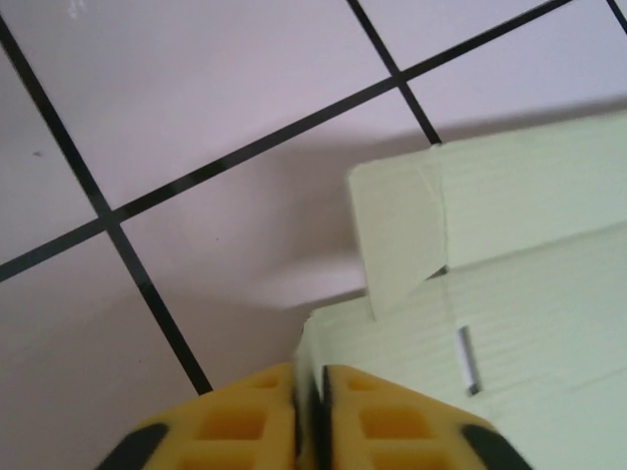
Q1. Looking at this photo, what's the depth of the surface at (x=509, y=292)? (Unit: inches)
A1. About 5.0 inches

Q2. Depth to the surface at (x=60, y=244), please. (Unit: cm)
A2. About 10.3 centimetres

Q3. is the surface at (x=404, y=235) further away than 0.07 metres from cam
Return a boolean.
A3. True

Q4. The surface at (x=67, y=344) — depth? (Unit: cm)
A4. About 10.0 centimetres

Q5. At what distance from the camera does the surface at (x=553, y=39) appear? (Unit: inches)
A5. About 5.8 inches

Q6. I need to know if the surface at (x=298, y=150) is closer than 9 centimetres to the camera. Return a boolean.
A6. False

